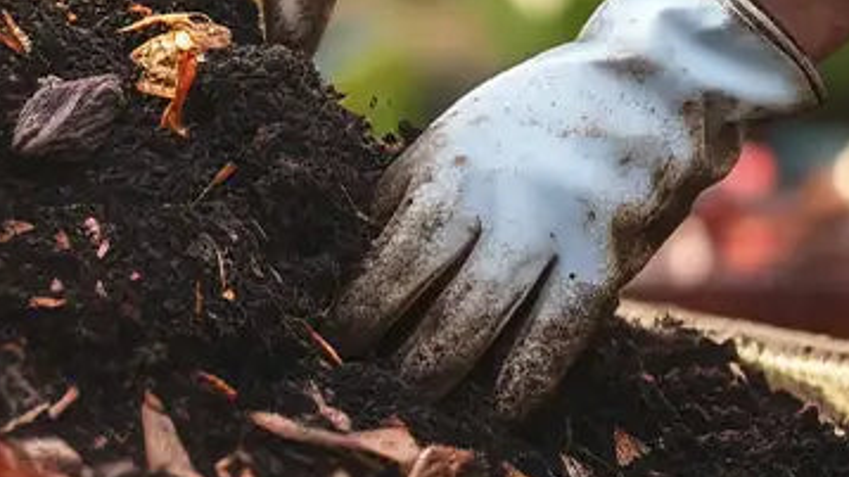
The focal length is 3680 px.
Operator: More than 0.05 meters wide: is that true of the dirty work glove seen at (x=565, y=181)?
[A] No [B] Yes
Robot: B
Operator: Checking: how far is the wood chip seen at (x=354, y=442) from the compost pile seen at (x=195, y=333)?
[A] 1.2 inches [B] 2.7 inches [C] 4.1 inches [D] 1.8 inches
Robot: B
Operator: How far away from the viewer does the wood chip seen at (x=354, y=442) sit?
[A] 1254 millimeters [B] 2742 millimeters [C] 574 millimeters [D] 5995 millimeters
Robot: A
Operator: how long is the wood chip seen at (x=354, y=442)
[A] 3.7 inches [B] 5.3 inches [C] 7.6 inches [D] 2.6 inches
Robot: D
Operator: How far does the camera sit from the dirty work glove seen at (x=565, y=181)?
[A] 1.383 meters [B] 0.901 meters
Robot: A
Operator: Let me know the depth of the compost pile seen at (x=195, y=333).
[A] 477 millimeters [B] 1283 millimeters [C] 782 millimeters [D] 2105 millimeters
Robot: B
